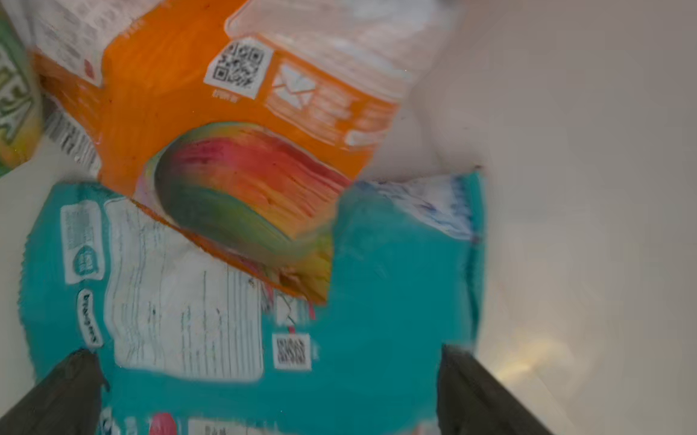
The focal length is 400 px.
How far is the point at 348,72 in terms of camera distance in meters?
0.080

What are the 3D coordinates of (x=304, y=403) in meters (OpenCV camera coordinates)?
(-0.016, 0.055, 0.142)

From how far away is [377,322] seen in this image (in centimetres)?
14.1

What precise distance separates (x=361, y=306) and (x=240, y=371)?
45 mm

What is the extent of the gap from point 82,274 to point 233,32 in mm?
103

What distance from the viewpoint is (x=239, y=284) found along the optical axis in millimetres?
134

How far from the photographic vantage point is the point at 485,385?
9.3cm

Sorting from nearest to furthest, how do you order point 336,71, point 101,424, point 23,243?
1. point 336,71
2. point 23,243
3. point 101,424

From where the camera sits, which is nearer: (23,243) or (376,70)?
(376,70)

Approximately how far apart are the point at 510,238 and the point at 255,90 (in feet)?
0.366

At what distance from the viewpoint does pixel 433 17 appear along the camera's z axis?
0.253 feet

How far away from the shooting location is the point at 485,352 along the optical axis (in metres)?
0.188

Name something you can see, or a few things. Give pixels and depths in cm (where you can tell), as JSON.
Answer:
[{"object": "teal packet", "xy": [372, 331], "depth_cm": 14.1}, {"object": "orange packet", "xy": [172, 62]}]

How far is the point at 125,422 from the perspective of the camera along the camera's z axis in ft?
0.476

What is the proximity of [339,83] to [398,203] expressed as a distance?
6.6cm

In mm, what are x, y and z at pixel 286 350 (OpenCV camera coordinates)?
(-21, 39, 138)

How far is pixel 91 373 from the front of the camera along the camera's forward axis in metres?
0.089

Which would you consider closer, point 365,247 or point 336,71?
point 336,71
